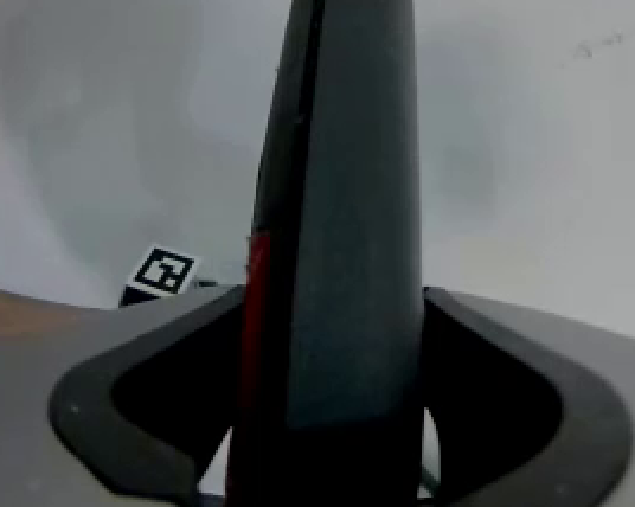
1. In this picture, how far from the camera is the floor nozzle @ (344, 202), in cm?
9 cm
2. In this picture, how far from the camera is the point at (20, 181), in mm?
525 mm
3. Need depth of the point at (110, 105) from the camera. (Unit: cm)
40 cm
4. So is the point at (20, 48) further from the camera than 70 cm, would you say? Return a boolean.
False
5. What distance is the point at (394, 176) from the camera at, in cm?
9 cm
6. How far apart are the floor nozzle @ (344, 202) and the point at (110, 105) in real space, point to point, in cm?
44 cm
